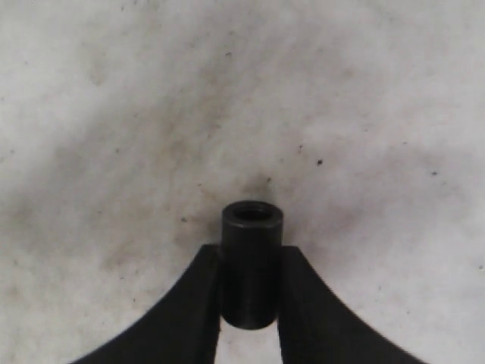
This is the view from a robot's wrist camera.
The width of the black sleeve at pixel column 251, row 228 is 15 mm.
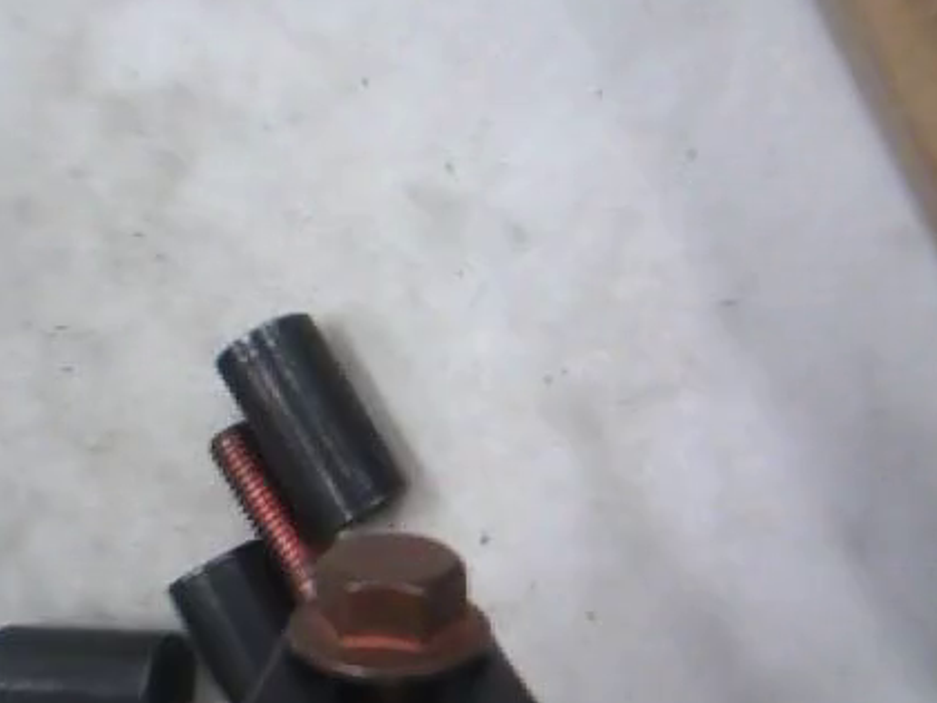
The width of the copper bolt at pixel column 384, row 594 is 18 mm.
